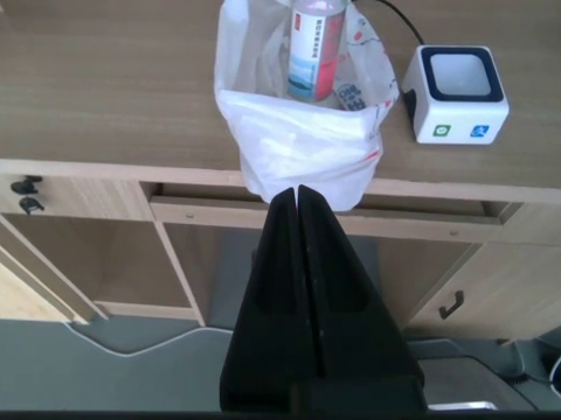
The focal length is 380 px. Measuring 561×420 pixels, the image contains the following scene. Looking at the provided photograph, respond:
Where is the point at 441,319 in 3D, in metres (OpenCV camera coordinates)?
(0.351, 0.242, 0.875)

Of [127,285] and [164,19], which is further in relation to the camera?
[127,285]

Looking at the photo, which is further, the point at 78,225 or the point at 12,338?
the point at 12,338

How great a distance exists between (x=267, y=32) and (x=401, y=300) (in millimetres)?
678

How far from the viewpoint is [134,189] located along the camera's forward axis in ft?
1.693

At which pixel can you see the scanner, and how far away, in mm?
[458, 95], 468 mm

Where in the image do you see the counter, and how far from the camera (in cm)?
(60, 105), 51.1 cm

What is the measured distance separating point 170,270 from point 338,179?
2.393 ft

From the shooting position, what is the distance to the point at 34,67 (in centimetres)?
55.6

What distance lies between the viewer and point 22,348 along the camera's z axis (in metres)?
1.003

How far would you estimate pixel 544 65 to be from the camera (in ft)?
2.003

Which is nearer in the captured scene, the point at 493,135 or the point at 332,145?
the point at 332,145

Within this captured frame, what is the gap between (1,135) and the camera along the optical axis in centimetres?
47.4

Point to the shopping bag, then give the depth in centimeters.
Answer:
[292, 139], 37.9 centimeters

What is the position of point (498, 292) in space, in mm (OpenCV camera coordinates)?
(405, 155, 750)

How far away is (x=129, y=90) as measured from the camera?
1.754ft

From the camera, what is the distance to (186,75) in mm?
559

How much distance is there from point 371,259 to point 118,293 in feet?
2.362

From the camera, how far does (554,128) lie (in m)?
0.529

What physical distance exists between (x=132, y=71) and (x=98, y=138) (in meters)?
0.138
